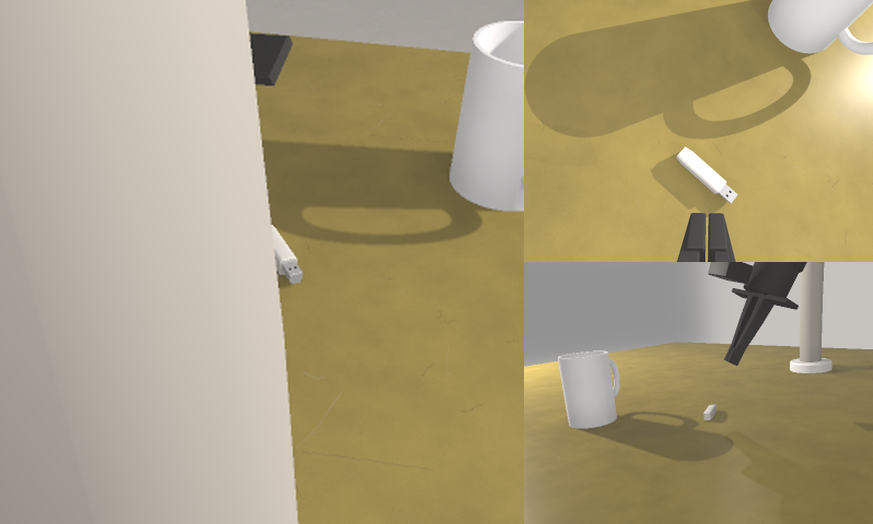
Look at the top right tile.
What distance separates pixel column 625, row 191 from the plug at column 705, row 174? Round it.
I get 6 cm.
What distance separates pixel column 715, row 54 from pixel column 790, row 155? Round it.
I get 11 cm.
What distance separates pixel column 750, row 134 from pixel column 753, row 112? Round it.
I get 2 cm.
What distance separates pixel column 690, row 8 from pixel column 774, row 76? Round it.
I get 10 cm.
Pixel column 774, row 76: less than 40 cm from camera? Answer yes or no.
Yes.
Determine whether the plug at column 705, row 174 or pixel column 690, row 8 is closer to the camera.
The plug at column 705, row 174, I think.
